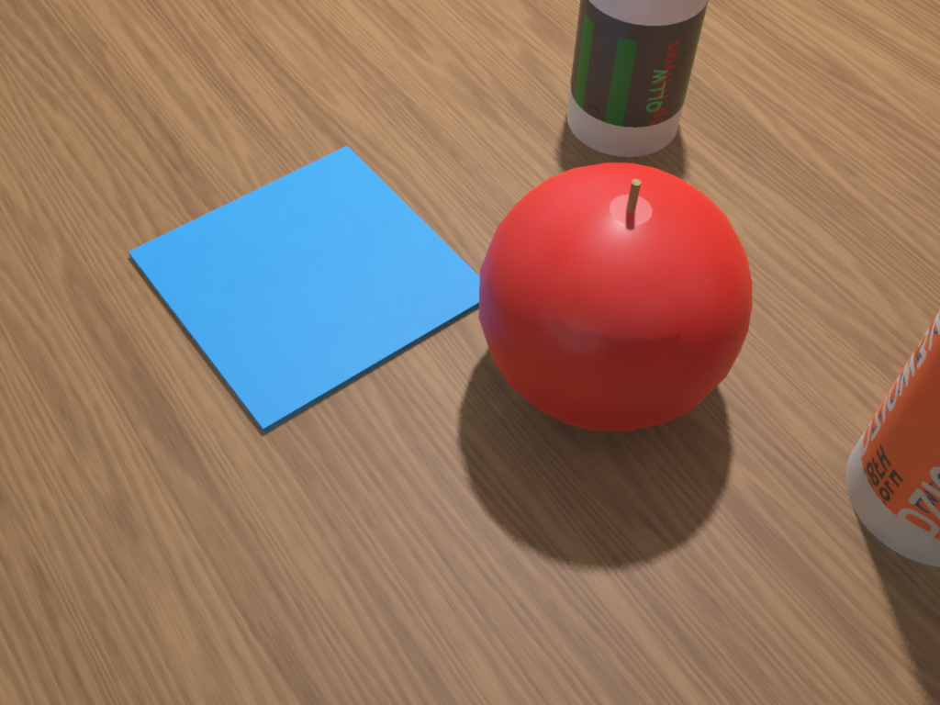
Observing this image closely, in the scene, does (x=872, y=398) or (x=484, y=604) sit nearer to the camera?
(x=484, y=604)

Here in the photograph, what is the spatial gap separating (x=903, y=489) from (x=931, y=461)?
17 mm

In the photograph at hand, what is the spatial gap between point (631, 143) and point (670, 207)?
12.1cm

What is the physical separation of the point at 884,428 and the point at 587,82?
0.172 meters

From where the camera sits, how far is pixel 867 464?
0.295 m

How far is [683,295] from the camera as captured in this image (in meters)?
0.269

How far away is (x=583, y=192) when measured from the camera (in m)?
0.283

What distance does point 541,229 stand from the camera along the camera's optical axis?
280 millimetres

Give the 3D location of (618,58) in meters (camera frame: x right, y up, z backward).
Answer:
(0.053, 0.105, -0.363)

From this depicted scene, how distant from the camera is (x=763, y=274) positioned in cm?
36.3

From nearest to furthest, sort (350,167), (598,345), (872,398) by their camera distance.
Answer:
(598,345), (872,398), (350,167)

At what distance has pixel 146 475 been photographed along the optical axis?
310mm

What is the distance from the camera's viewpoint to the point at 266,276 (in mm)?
354

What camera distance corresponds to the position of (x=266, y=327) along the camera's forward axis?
1.119ft

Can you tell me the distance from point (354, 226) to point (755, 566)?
0.181 m

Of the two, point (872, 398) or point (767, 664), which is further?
point (872, 398)

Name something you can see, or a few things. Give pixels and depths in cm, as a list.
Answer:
- tile [307,284]: 35.3 cm

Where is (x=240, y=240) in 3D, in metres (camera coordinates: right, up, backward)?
(-0.082, 0.040, -0.365)
